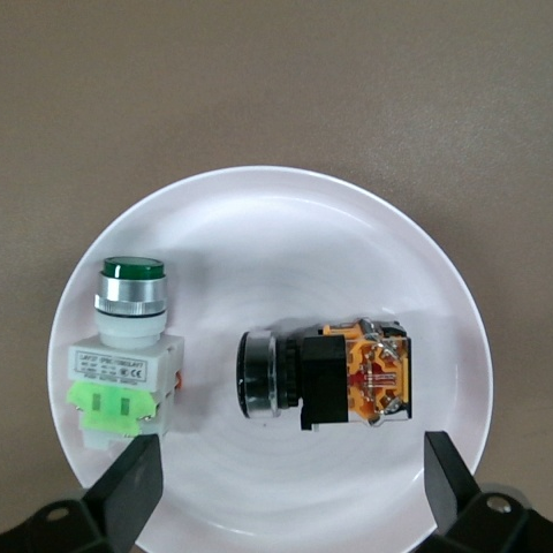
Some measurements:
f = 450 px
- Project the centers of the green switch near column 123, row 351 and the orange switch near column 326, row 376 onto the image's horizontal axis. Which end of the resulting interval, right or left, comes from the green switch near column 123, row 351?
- left
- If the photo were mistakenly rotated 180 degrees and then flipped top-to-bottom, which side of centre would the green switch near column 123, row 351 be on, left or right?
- right
